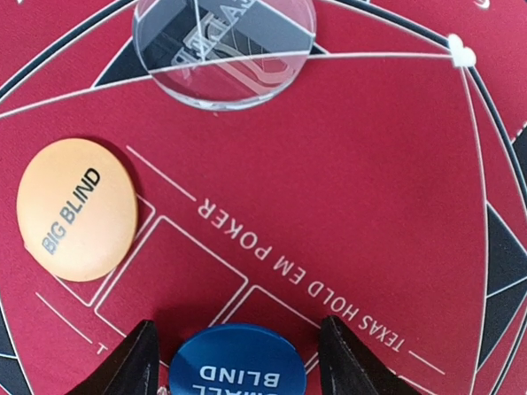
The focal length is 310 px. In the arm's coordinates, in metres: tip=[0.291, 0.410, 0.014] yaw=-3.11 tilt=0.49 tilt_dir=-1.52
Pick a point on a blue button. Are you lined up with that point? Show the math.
Blue button: at (230, 359)
Where the gripper would land: (239, 335)
Offset right in the image ≈ -0.002 m
Offset up in the image ≈ -0.007 m
Image right, in the arm's axes = (cos(yaw), sin(yaw)) = (cos(-3.11), sin(-3.11)) = (-1.000, -0.032)
Image up, in the arm's axes = (-sin(yaw), cos(yaw)) = (0.032, -1.000)
Move = offset right × image right + offset up × image up = -0.002 × (-1.000, -0.032) + (-0.007) × (0.032, -1.000) = (0.002, 0.007) m
Target = tip + move = (0.291, 0.410) + (0.002, 0.007) = (0.293, 0.417) m
Length of the move = √(0.002² + 0.007²) = 0.007 m
Lined up (within 0.02 m)? 0.007 < 0.02, so yes
